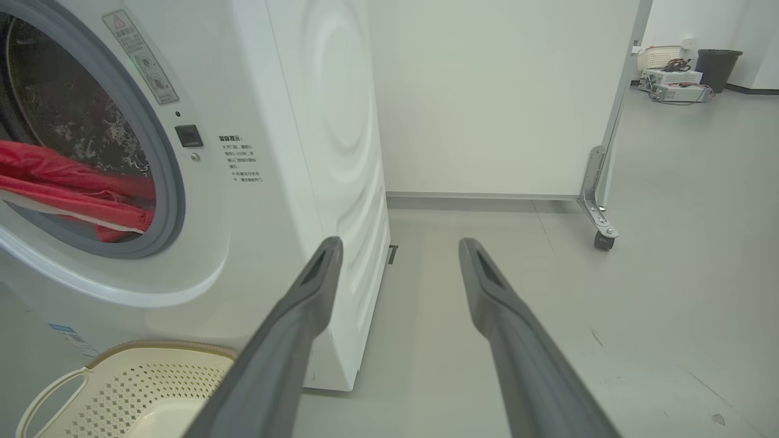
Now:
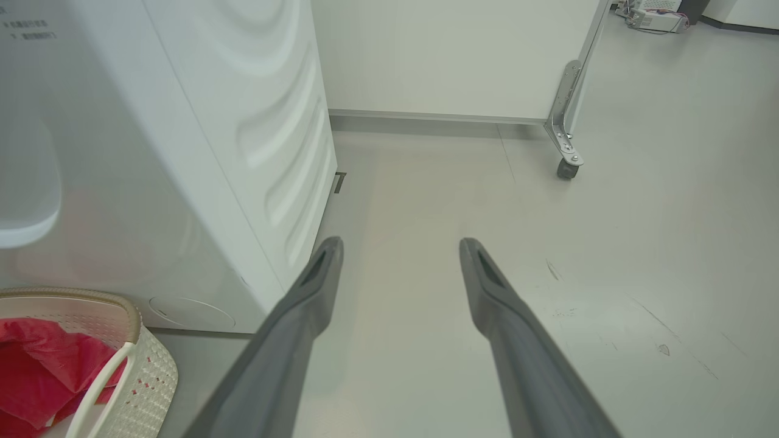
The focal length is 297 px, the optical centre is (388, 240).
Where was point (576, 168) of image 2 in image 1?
[611, 240]
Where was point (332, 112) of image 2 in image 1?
[389, 194]
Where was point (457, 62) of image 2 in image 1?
[494, 153]
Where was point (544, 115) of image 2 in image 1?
[576, 192]
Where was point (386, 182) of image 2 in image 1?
[433, 253]
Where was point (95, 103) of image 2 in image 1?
[271, 219]
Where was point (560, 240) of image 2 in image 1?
[603, 308]
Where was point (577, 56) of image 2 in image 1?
[600, 142]
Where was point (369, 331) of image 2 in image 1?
[426, 391]
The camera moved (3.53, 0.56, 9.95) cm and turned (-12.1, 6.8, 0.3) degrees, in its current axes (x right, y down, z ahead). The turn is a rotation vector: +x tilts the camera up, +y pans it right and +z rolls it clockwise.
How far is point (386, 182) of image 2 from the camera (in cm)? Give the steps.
Match in image 1: (433, 253)
Lens distortion: small
Without the rotation = (433, 253) rotated by (12.1, -6.8, -0.3) degrees = (398, 190)
Disparity in x = 398 − 386 = 12 px
Pixels from centre = 398 − 388 = 10 px
Depth = (focal length × move right − pixels from centre × move ahead) / disparity = (297 × 3.53 − 10 × 9.95) / 12 = (1048.41 − 99.5) / 12 = 948.91 / 12 = 79.1 cm
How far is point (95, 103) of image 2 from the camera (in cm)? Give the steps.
Match in image 1: (271, 219)
Lens distortion: too large to triangulate
Depth ≈ 19.3 cm
